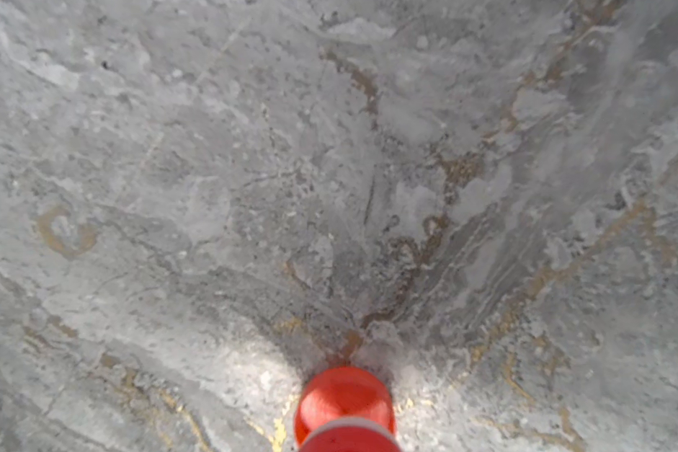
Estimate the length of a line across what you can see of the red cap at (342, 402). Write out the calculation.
Actual size: about 2.4 cm
Edge pixels: (296, 407), (391, 398)
Size in pixels = sqrt((391 - 296)^2 + (407 - 398)^2) = 95 px
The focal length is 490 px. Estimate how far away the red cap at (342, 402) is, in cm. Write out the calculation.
Distance = focal length * actual size / size in pixels = 490 * 2.4 / 95 = 12.4 cm
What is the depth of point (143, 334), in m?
0.128
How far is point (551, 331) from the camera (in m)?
0.126
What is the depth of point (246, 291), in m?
0.125
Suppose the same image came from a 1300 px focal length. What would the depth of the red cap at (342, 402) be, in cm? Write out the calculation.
Distance = focal length * actual size / size in pixels = 1300 * 2.4 / 95 = 32.8 cm
